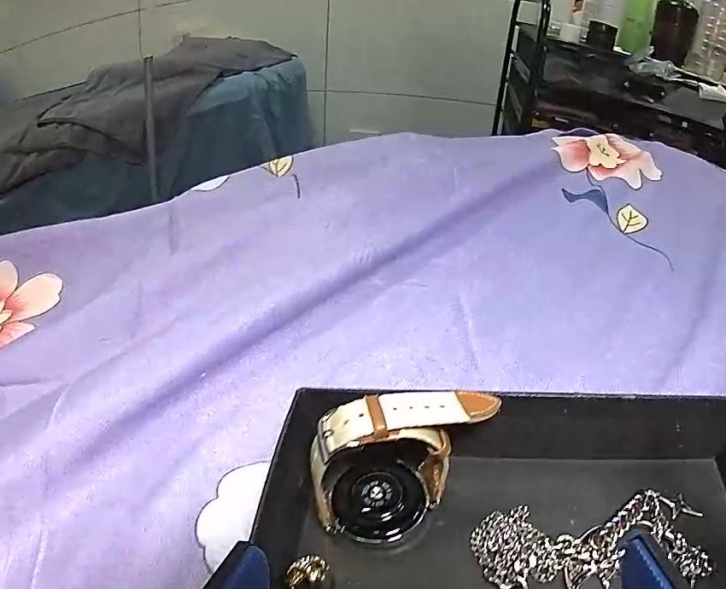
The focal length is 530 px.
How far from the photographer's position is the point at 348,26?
1259 mm

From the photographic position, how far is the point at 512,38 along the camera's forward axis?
105.0 centimetres

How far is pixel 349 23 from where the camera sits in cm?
125.5

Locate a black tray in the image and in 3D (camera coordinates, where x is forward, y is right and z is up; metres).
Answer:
(617, 407), at (0.188, 0.102, -0.043)

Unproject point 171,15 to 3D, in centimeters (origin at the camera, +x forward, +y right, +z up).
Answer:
(131.7, -58.1, 83.8)

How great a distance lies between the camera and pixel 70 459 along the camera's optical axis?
0.218 m

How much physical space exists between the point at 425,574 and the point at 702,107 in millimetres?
804

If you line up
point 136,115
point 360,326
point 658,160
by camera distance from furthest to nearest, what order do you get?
1. point 136,115
2. point 658,160
3. point 360,326

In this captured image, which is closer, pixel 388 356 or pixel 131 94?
pixel 388 356

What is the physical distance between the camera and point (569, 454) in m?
0.209

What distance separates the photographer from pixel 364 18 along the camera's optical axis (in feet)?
4.063

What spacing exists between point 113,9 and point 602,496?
1755mm

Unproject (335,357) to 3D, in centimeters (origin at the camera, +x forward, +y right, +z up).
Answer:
(28.3, -1.5, -3.4)

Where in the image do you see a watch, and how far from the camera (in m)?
[377,493], 0.200 m

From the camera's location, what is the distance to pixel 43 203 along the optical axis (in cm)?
82.5

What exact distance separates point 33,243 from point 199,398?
276 mm

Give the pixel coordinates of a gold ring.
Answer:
(308, 577)

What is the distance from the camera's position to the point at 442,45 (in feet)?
4.069

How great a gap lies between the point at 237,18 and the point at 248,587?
150.7cm

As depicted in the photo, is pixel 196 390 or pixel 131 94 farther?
pixel 131 94
